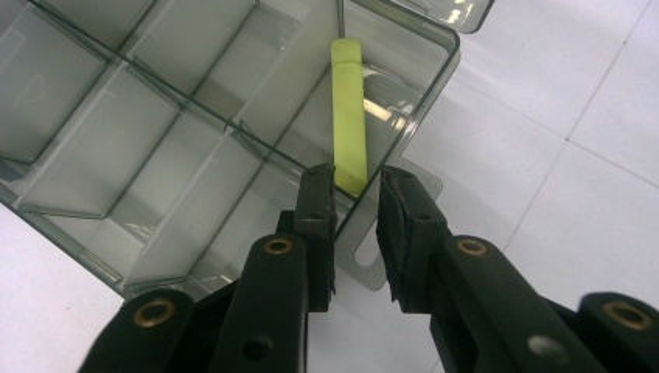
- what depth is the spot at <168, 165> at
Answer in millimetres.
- The camera is 155 mm from the spot at <168, 165>.
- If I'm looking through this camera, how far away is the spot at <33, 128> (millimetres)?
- About 152 mm.
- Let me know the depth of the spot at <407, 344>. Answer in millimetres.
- Approximately 132 mm.
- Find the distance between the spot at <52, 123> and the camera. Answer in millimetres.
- Maybe 159 mm.
